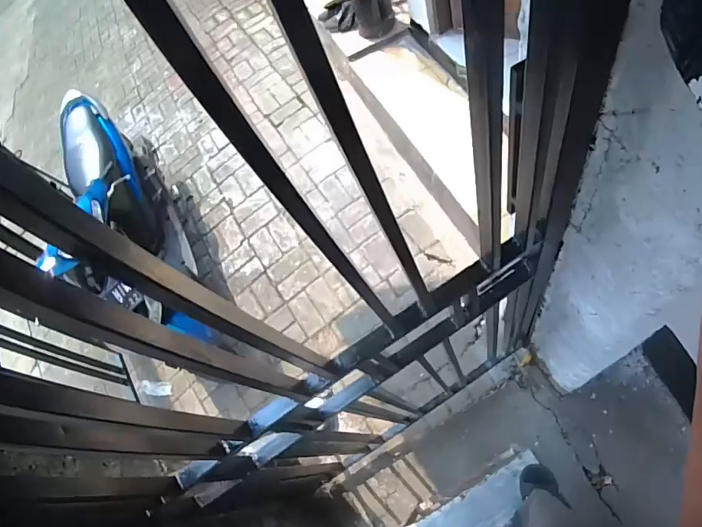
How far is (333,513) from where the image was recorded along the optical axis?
191.1 cm

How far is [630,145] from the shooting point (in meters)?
0.482

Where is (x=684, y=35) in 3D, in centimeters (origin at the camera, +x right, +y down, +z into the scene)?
(18.1, -14.8, 20.5)

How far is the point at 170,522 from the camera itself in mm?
953

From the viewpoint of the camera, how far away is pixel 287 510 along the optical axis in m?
1.568

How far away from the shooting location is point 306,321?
2.160 m

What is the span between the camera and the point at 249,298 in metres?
2.293

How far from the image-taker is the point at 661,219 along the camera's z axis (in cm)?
49.2

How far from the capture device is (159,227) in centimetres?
217.6

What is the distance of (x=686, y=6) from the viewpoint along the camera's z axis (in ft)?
0.644
